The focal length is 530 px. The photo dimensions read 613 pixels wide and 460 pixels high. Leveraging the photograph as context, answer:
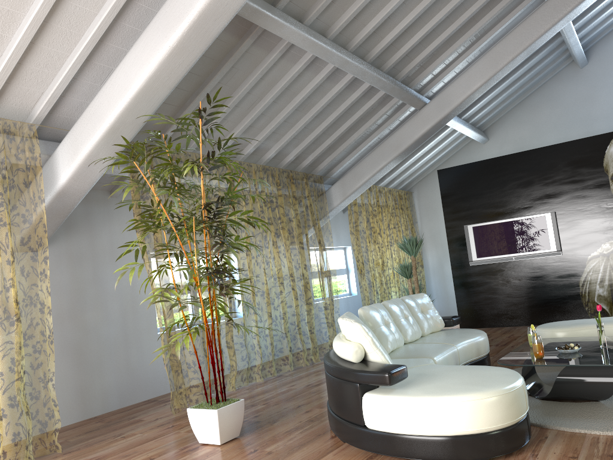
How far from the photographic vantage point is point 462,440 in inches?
112

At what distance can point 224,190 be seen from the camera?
1028cm

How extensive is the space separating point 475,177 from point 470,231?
0.86 m

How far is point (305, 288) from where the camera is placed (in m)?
13.3

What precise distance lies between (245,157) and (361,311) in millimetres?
2795

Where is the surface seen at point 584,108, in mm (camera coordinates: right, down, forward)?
(4739, -2076, 9047)

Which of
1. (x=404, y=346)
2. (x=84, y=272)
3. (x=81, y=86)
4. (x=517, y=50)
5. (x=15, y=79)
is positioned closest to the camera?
(x=15, y=79)

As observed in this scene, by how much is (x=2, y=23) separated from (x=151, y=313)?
338 centimetres

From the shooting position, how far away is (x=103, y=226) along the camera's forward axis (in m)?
5.63

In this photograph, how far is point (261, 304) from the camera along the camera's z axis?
1037 centimetres

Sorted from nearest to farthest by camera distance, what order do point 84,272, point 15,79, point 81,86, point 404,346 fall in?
point 15,79 < point 81,86 < point 404,346 < point 84,272

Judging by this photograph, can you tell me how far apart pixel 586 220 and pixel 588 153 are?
0.96 metres

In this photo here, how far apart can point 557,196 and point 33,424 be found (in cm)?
867

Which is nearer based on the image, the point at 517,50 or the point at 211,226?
the point at 211,226

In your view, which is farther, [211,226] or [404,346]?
[404,346]

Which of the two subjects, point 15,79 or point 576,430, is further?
point 15,79

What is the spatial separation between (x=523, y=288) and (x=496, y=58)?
3412mm

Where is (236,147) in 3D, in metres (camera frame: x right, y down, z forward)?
(-0.83, -0.98, 6.27)

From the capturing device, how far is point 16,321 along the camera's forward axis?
40.4 ft

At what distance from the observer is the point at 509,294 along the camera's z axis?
26.6 feet

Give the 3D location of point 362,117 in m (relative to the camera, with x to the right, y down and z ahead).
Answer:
(0.76, -1.52, 7.21)

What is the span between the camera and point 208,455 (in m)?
3.56

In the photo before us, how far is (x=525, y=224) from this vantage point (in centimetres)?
793
